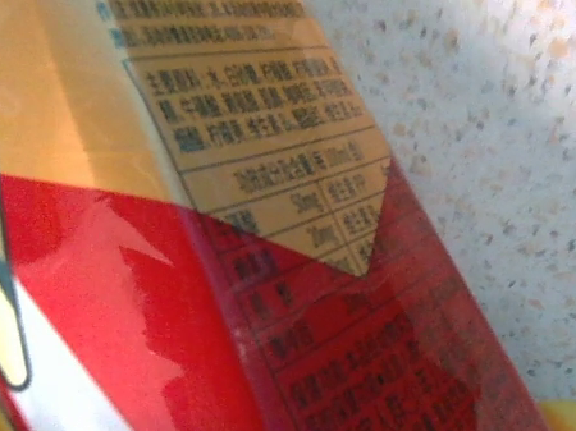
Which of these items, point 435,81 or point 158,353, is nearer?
point 158,353

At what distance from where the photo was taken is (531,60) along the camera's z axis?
0.371ft

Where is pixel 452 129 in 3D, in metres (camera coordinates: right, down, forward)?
(0.038, -0.020, 0.116)

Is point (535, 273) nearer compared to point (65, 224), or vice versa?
point (65, 224)

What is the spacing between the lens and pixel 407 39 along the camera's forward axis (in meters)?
0.117

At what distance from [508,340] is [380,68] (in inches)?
2.77

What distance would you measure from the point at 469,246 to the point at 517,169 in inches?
0.82

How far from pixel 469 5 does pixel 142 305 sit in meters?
0.102

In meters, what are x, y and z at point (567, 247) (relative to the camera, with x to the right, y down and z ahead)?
(0.064, 0.007, 0.112)

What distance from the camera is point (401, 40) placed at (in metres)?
0.117

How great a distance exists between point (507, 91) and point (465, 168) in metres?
0.020

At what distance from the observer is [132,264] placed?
5.2 cm

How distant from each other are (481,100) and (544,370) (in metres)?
0.064

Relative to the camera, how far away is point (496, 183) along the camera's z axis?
0.375ft

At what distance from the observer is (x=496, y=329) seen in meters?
0.114

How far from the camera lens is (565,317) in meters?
0.112

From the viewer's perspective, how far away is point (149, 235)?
2.08 inches

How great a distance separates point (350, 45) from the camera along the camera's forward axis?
119 millimetres

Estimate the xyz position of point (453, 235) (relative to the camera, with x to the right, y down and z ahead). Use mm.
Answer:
(39, 5, 116)

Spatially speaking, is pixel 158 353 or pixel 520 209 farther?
pixel 520 209
